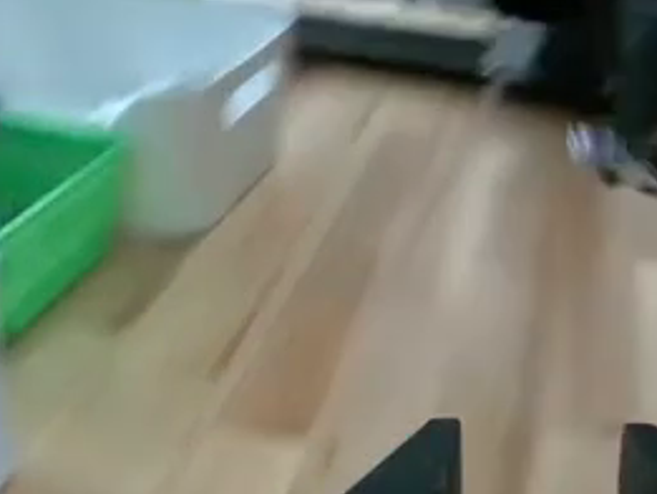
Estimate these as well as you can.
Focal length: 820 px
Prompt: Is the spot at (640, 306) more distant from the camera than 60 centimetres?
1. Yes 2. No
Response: 2.

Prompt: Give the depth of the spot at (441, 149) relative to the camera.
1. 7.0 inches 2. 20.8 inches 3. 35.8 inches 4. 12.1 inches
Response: 2.

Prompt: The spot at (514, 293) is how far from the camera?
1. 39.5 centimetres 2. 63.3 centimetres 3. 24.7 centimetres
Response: 1.

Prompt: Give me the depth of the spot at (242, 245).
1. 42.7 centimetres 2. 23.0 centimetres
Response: 1.

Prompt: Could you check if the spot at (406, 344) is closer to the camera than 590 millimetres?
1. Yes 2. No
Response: 1.

